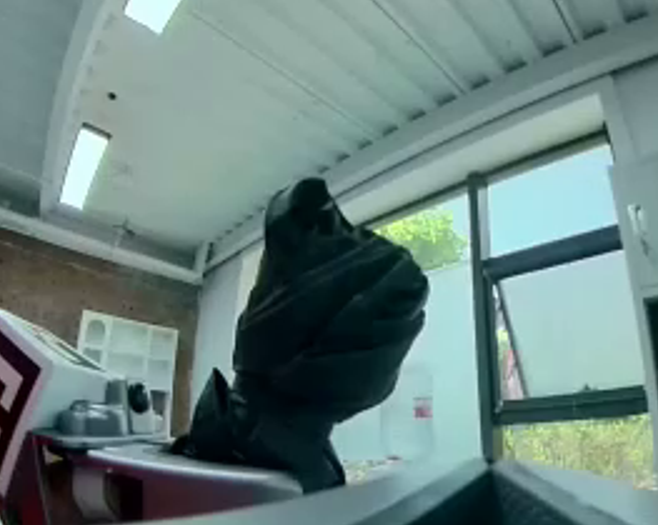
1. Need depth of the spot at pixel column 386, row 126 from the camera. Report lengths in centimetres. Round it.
Roughly 254 centimetres
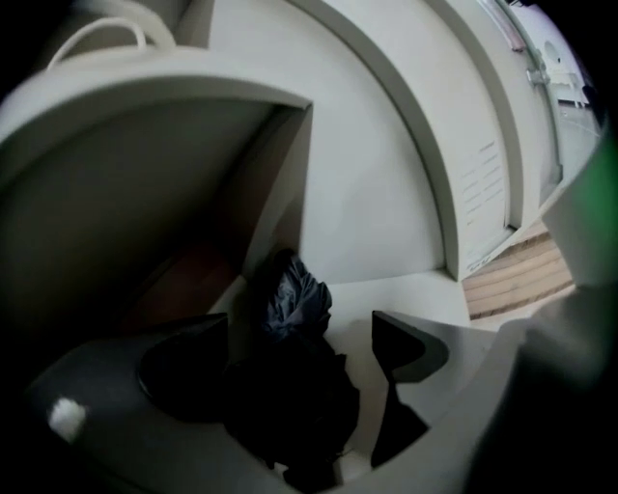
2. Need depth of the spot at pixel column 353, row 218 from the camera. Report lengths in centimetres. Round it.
Roughly 14 centimetres
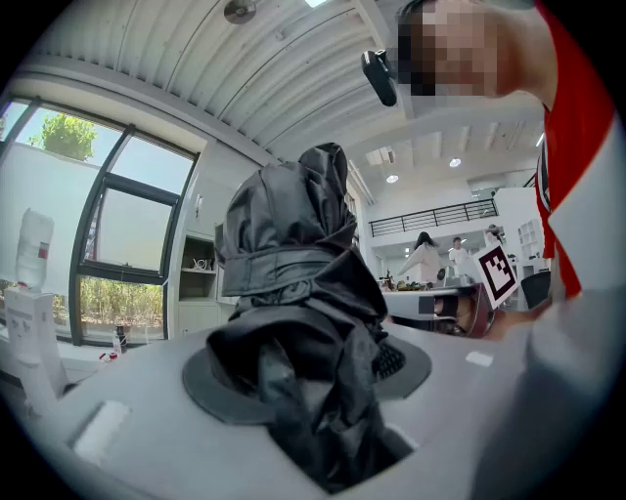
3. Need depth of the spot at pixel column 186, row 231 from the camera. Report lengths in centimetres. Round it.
Roughly 77 centimetres
